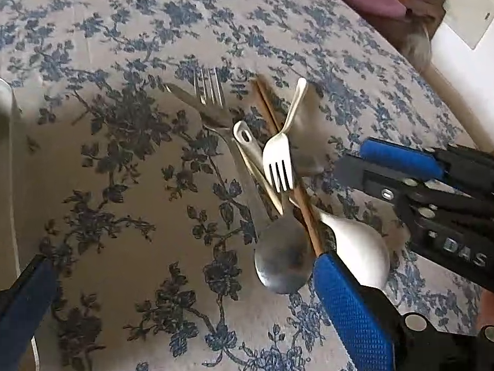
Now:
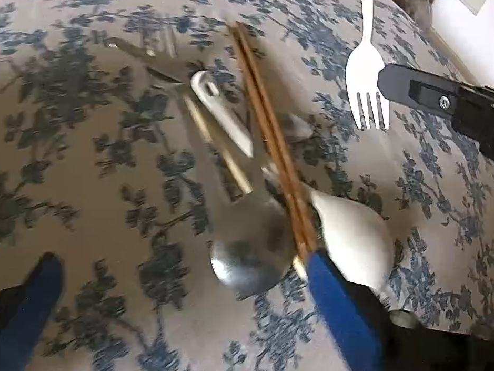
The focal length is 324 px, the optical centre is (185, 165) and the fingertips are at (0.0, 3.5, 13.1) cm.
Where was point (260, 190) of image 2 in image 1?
[291, 212]
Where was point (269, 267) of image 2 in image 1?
[295, 277]
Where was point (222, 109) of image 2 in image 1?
[256, 151]
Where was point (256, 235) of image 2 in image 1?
[284, 254]
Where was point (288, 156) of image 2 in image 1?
[311, 186]
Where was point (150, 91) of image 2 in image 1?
[204, 132]
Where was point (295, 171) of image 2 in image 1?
[315, 200]
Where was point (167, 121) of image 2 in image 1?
[218, 157]
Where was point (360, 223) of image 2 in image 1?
[365, 239]
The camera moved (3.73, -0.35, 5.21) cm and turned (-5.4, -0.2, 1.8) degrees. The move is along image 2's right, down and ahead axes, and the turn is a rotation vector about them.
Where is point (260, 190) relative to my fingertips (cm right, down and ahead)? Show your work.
Match in image 1: (291, 212)
Lens distortion: too large to triangulate
Depth by eye ≈ 17.5 cm
Right of the camera = (x − centre x) × depth / focal length = (260 − 185) × 17.5 / 324 = 4.1 cm
Down from the camera = (y − centre y) × depth / focal length = (190 − 165) × 17.5 / 324 = 1.4 cm
From the fingertips = (right, down, depth) − fingertips = (4.1, 1.4, 17.5) − (0.0, 3.5, 13.1) = (4.1, -2.1, 4.4) cm
Between the fingers? no
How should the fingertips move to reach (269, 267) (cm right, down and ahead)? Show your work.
Match in image 1: (295, 277)
Lens distortion: too large to triangulate
Depth by eye ≈ 15.1 cm
Right of the camera ≈ 4.1 cm
Down from the camera ≈ 5.1 cm
From the fingertips = (right, down, depth) − fingertips = (4.1, 5.1, 15.1) − (0.0, 3.5, 13.1) = (4.1, 1.6, 2.0) cm
Between the fingers? no
